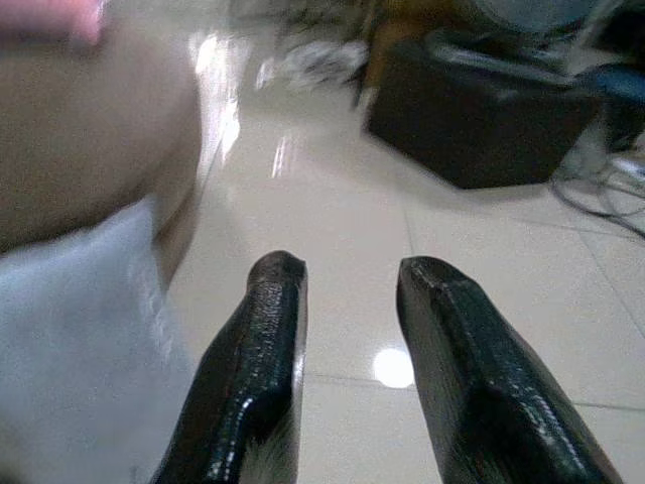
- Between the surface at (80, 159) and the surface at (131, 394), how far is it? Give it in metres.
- 0.29m
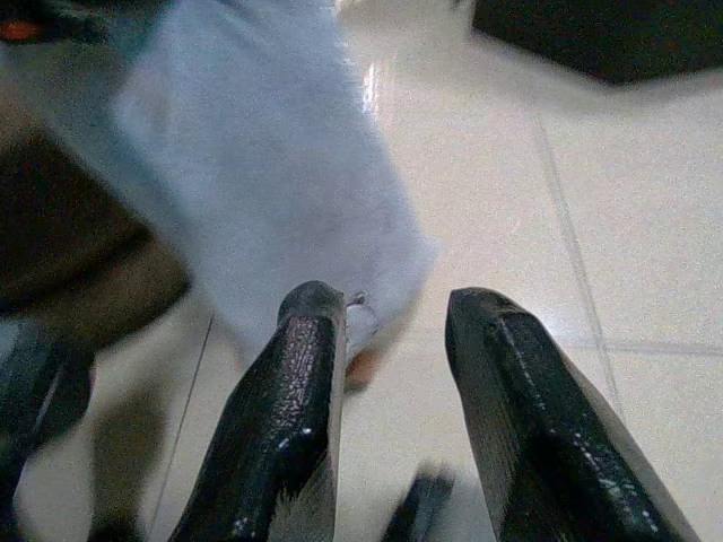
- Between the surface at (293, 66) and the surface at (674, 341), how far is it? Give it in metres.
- 0.62m
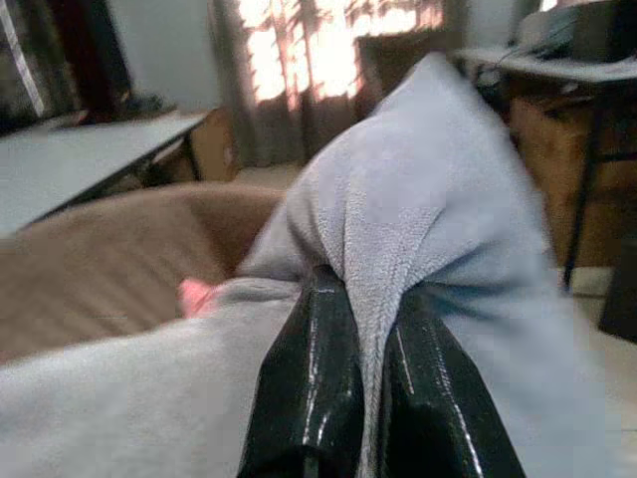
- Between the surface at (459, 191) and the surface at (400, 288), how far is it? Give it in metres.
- 0.04m
